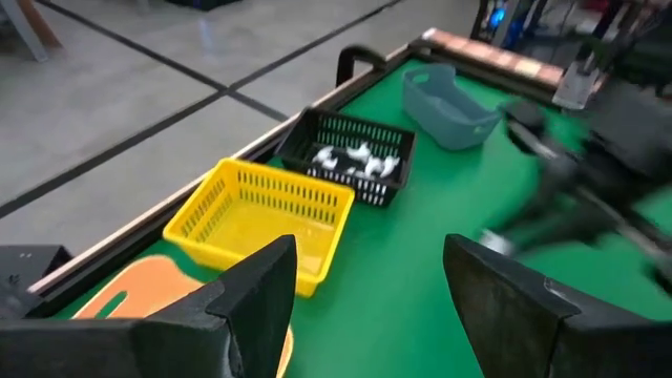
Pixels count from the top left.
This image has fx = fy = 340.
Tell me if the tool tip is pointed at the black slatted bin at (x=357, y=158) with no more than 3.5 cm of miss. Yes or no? no
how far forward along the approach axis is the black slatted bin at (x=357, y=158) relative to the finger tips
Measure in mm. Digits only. 357
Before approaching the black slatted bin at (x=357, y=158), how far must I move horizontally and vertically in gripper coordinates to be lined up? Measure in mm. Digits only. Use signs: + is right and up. [13, -60]
